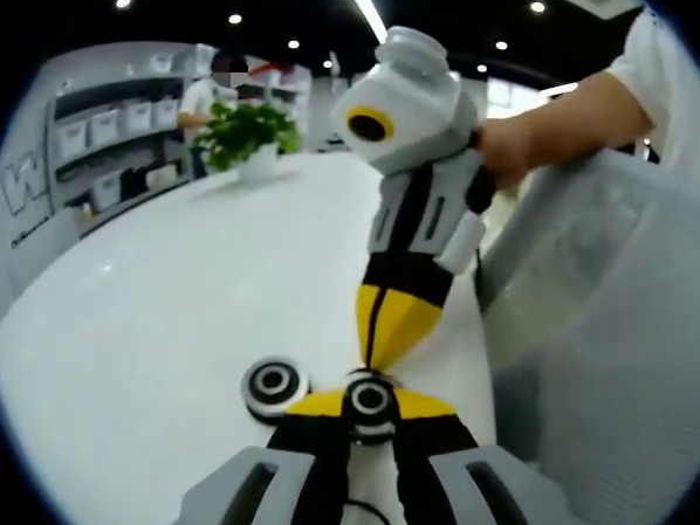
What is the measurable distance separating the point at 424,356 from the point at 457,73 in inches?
211.08

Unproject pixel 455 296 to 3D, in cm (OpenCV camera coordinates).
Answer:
(10.2, 3.2, 22.3)

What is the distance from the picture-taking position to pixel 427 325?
0.12 m

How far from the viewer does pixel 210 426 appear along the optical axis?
0.365 ft

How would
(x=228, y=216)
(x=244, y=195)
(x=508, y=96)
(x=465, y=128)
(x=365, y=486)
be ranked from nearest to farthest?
(x=365, y=486) < (x=465, y=128) < (x=228, y=216) < (x=244, y=195) < (x=508, y=96)

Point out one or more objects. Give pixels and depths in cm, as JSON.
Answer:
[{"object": "wheel", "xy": [369, 396], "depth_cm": 11.9}]

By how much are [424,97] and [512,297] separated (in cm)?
19.3

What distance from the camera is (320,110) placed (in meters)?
4.32

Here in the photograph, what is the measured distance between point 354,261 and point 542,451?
0.856ft

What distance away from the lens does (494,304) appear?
218 millimetres

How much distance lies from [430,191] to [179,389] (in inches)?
8.46

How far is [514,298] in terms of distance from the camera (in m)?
0.20

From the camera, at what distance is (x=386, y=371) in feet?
0.51

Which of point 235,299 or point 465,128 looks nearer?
point 465,128

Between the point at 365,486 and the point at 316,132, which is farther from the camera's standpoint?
the point at 316,132

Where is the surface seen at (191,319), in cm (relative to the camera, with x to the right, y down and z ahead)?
(-15.2, 5.2, 19.8)

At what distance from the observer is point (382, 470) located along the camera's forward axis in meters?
0.09

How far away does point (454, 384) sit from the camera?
0.14m
